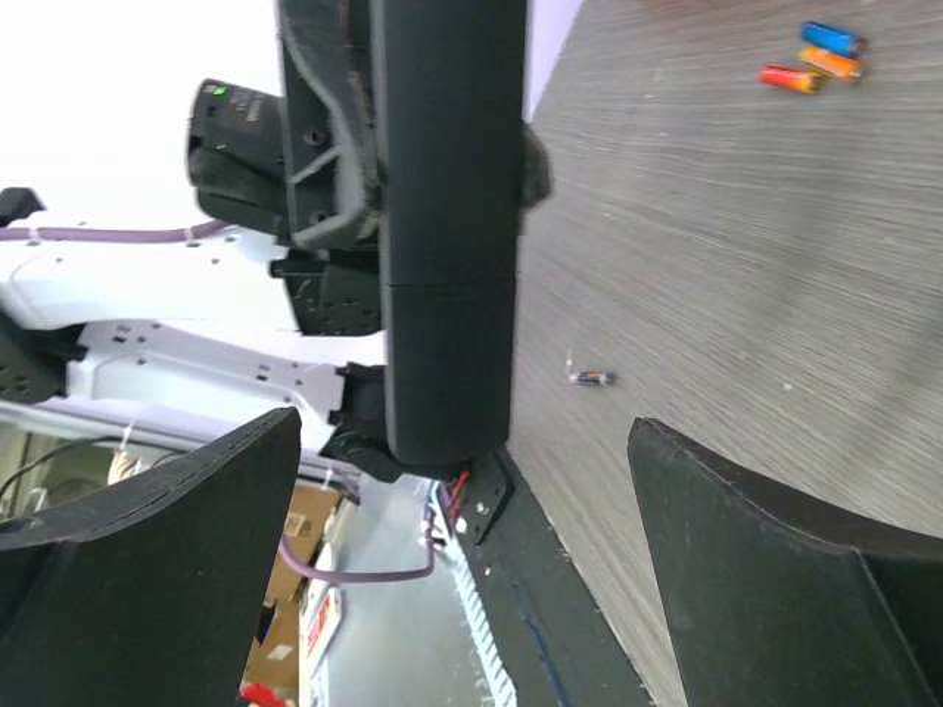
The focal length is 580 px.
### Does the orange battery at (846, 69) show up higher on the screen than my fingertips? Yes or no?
yes

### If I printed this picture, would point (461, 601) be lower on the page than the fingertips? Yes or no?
yes

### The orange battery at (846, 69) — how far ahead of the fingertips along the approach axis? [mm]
approximately 215mm

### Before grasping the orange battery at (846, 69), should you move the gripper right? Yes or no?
yes

